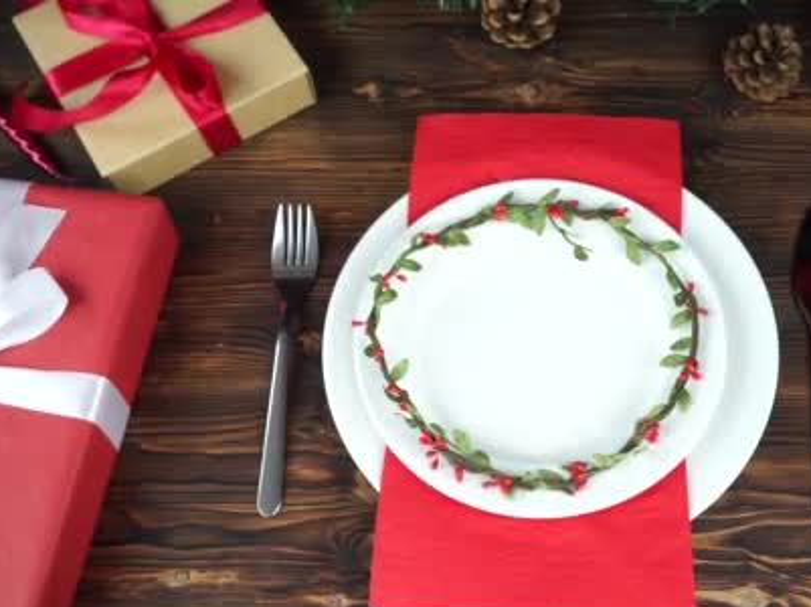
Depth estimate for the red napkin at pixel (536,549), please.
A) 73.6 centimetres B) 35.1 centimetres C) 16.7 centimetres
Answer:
A
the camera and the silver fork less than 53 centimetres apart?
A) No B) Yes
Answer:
A
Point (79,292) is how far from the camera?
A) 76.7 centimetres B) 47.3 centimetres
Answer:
A
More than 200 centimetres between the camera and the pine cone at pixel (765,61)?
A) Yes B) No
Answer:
B
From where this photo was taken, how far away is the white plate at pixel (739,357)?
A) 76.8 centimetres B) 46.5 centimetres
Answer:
A
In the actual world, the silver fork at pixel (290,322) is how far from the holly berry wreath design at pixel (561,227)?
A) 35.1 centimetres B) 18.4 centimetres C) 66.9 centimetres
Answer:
B
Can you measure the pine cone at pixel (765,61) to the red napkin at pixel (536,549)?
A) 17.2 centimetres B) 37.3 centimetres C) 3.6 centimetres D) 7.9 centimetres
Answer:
B
